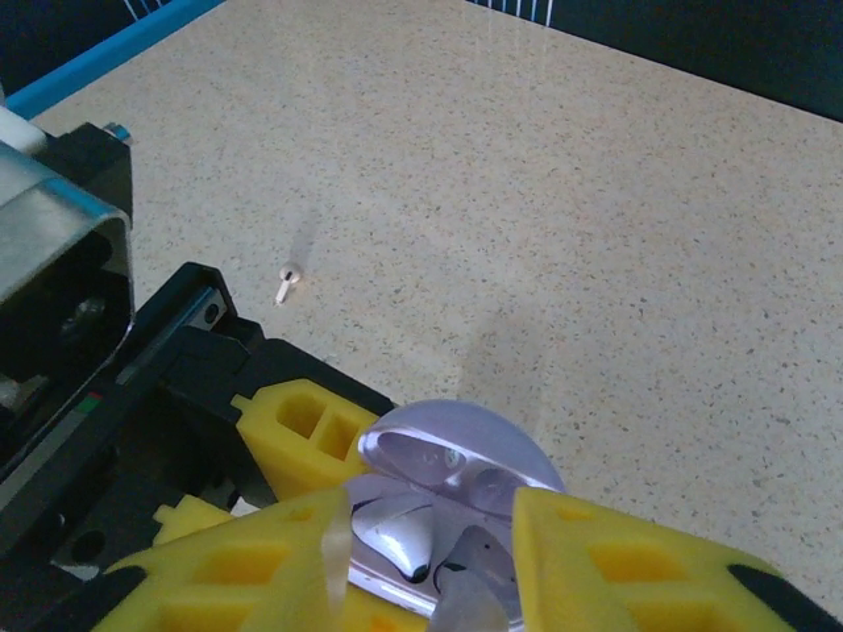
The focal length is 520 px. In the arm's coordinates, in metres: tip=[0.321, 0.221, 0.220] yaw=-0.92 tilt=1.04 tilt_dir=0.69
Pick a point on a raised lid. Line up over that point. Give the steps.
Raised lid: pixel (455, 456)
Where the gripper would land: (435, 525)
Offset right in the picture ≈ 0.005 m
Offset up in the picture ≈ 0.013 m
Picture right, in the arm's axes = (cos(yaw), sin(yaw)) = (cos(-0.92), sin(-0.92)) = (0.606, -0.796)
Picture up, in the arm's axes = (-sin(yaw), cos(yaw)) = (0.796, 0.606)
Move = offset right · picture right + offset up · picture up = 0.005 · (0.606, -0.796) + 0.013 · (0.796, 0.606) = (0.013, 0.004) m
Target = tip + move = (0.321, 0.221) + (0.013, 0.004) = (0.334, 0.225) m
Distance to move = √(0.013² + 0.004²) = 0.014 m
Already lined up (within 0.02 m)? 0.014 < 0.02, so yes
